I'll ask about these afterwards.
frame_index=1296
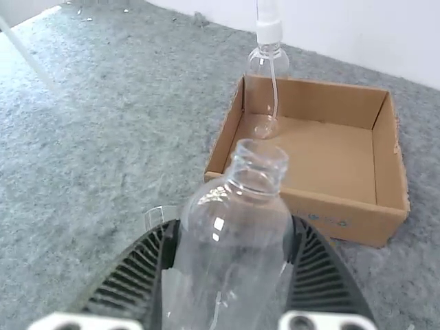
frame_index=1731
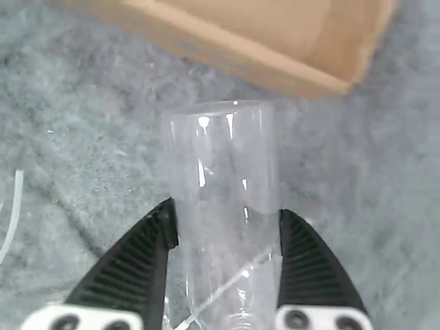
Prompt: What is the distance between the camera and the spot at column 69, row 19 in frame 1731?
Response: 15.9 cm.

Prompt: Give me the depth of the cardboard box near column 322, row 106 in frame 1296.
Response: 37.4 cm.

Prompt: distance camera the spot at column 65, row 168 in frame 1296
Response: 35.9 cm.

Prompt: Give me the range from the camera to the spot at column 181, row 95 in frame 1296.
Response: 43.1 cm.

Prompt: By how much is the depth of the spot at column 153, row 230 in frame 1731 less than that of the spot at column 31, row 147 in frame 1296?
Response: 26.6 cm.

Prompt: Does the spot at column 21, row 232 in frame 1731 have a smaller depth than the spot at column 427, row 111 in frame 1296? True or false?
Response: True.

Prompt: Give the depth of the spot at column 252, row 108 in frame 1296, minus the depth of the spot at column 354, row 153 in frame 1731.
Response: 22.2 cm.

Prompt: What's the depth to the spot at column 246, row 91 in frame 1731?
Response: 17.2 cm.

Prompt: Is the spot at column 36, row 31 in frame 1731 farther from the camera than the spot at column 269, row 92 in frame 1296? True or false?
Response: False.

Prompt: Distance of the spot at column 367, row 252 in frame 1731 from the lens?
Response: 19.4 cm.

